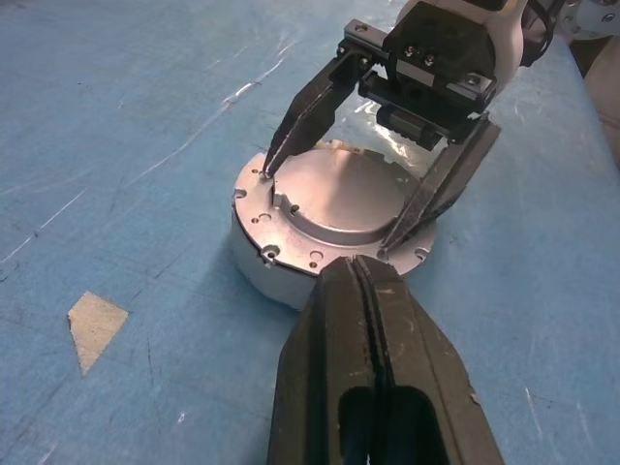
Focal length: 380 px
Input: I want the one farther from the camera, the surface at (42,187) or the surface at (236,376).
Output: the surface at (42,187)
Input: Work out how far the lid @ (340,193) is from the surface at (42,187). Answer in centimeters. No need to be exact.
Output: 17 centimeters
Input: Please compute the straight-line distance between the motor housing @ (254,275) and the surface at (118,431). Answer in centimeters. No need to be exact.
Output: 7 centimeters
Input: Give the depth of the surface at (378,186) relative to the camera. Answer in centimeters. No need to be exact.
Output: 17 centimeters
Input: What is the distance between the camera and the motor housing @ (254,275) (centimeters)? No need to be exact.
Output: 16 centimeters
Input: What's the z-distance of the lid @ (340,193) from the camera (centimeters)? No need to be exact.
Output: 16 centimeters
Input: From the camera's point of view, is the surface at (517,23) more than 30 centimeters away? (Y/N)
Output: N
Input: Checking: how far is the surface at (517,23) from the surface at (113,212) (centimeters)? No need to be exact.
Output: 21 centimeters
